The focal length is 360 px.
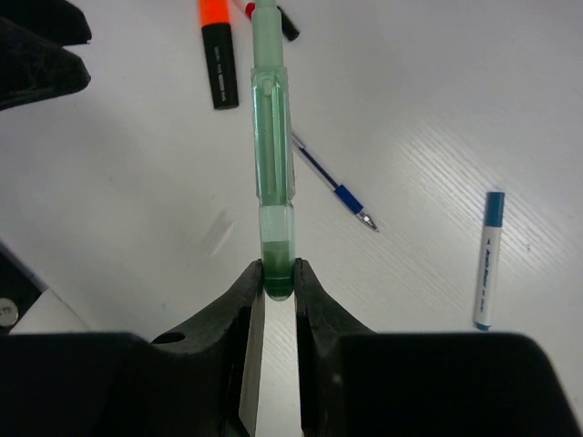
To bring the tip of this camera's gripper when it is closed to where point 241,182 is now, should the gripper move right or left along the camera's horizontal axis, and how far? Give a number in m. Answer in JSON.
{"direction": "left", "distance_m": 0.043}

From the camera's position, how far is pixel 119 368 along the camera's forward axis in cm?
3.2

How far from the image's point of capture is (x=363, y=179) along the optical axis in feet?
1.063

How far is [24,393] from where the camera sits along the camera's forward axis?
31 millimetres

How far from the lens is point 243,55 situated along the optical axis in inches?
12.98

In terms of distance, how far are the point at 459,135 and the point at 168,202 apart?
27.3 cm

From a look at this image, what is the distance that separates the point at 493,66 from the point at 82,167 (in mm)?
393

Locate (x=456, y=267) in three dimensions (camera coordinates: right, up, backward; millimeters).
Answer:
(145, -41, -319)

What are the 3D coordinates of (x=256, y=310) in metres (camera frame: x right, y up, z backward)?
(-0.011, -0.026, -0.105)

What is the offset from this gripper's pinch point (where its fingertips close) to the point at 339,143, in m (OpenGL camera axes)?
(0.047, 0.089, -0.176)

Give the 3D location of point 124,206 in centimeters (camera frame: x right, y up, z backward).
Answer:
(-16.7, 1.5, -35.4)

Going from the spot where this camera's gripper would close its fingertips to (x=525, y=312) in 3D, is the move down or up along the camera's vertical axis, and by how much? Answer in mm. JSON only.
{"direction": "down", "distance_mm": 61}

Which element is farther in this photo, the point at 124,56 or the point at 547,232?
the point at 124,56

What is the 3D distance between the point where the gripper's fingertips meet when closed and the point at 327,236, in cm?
18.6

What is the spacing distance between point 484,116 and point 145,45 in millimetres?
317

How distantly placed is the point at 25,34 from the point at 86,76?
2.2cm

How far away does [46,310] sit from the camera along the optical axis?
0.369 metres

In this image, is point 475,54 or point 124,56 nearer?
point 475,54

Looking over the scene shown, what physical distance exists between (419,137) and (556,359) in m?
0.230

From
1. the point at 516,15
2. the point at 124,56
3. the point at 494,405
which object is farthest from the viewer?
the point at 124,56

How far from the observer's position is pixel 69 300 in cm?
36.8

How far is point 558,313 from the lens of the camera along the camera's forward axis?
311mm

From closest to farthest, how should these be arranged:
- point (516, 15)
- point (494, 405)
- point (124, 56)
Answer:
point (494, 405) < point (516, 15) < point (124, 56)

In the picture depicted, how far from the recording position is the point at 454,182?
0.314m

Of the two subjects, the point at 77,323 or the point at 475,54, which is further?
the point at 77,323

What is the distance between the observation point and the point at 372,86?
318mm

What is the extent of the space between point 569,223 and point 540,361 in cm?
34.6
